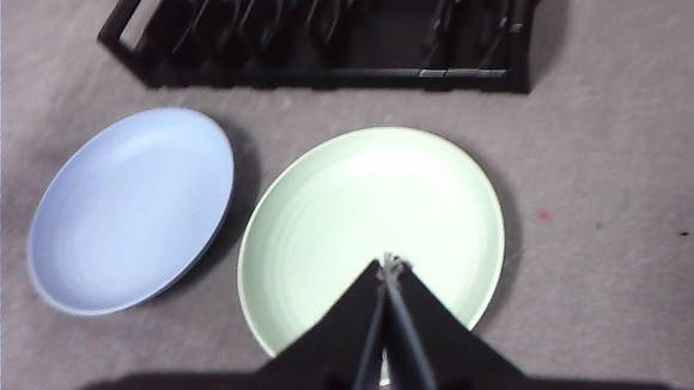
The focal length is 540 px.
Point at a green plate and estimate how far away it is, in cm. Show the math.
Pixel: (372, 230)
Opposite edges: (239, 253), (502, 216)
Span in pixels = √((502 - 239)² + (253 - 216)²) = 266 px
True span ≈ 20.6 cm
Depth = focal length × true span / span in pixels = 540 × 20.6 / 266 = 41.8 cm
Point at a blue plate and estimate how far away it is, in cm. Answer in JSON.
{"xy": [129, 207], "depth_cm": 50.1}
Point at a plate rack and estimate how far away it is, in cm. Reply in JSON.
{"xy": [329, 16], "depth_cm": 53.4}
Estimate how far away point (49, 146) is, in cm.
57.4
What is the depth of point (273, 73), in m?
0.51
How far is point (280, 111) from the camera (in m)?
0.52
